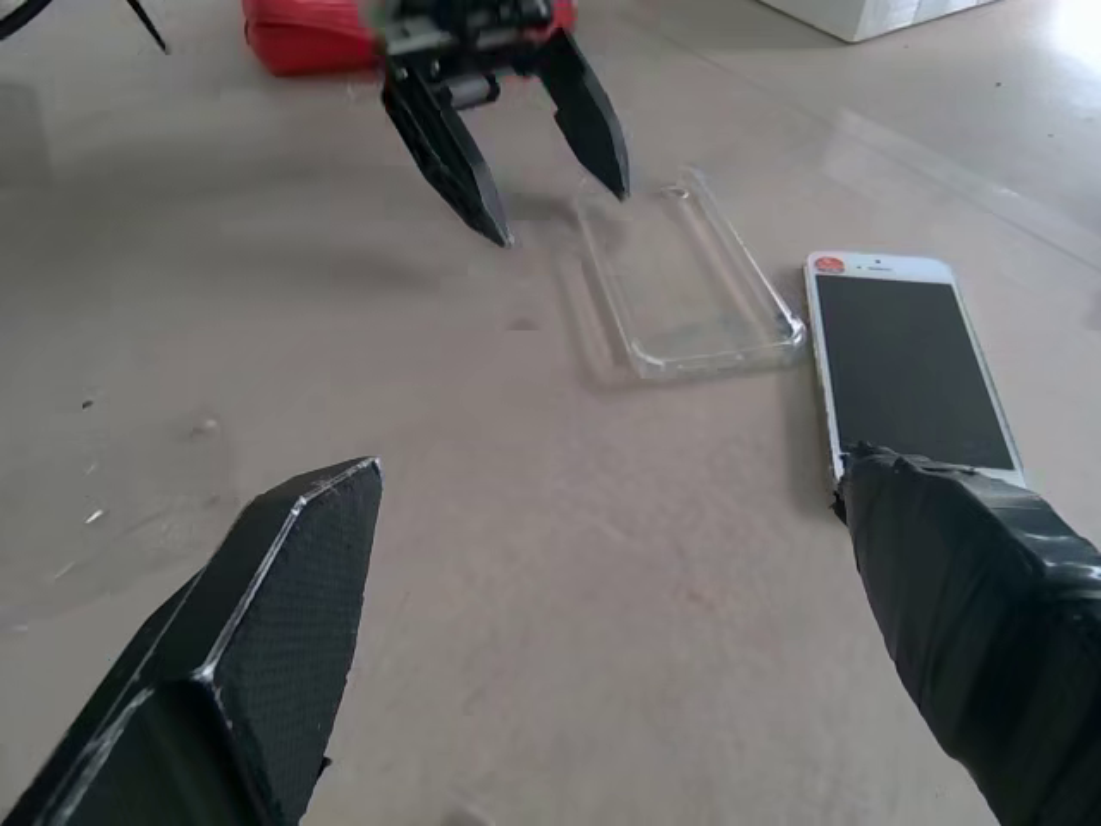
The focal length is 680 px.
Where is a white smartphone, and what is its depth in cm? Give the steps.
Position in the image: (878, 403)
Edge pixels: (820, 383), (982, 360)
Size in pixels = √((982 − 820)² + (383 − 360)²) = 164 px
True size ≈ 5.6 cm
Depth = focal length × true size / size in pixels = 680 × 5.6 / 164 = 23.2 cm
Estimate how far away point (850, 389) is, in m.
0.22
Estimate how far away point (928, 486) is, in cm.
7.9
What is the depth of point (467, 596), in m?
0.18
